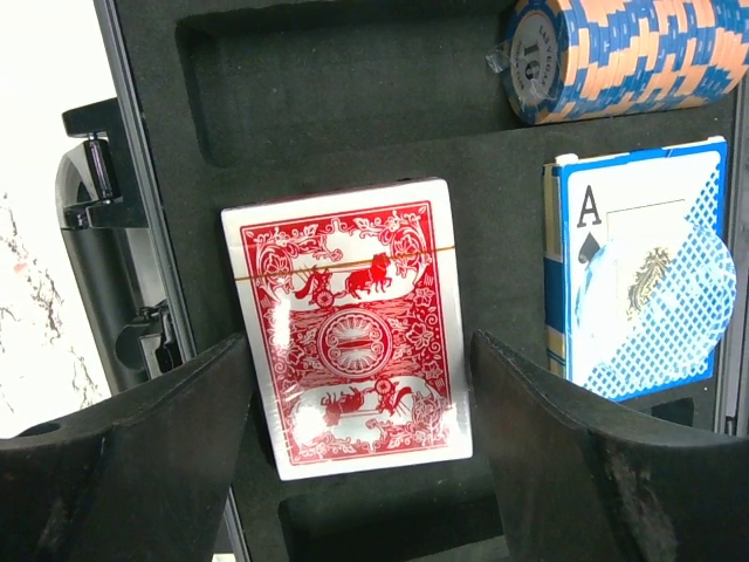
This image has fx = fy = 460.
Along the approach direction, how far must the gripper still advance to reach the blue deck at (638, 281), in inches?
0.8 in.
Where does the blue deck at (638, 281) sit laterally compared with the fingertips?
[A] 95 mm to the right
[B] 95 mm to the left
A
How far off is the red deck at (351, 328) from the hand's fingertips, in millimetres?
10 mm.
